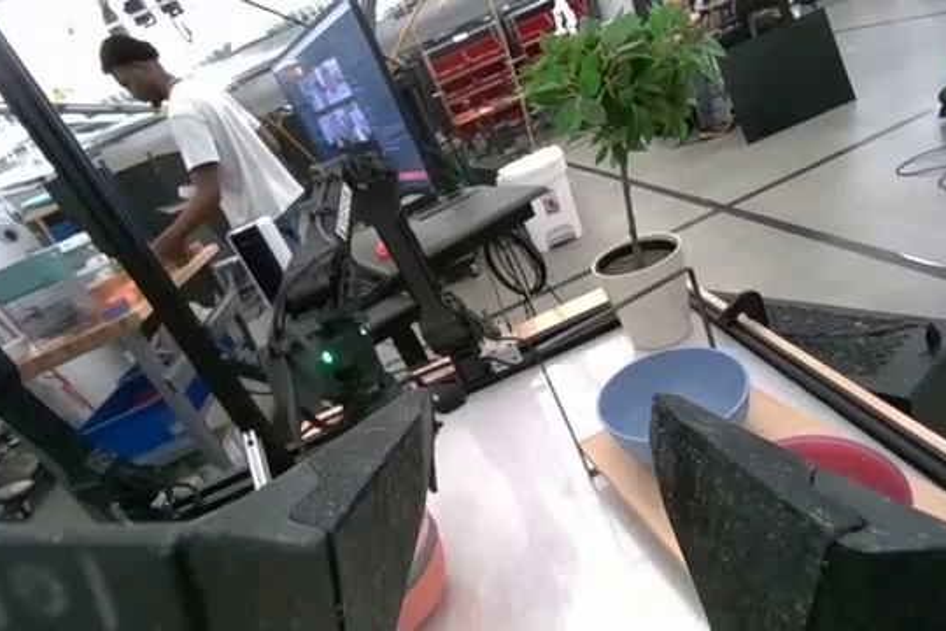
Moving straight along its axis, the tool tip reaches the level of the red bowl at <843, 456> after 28.0 cm.
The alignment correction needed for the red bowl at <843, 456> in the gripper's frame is 26.6 cm right and 20.2 cm down.
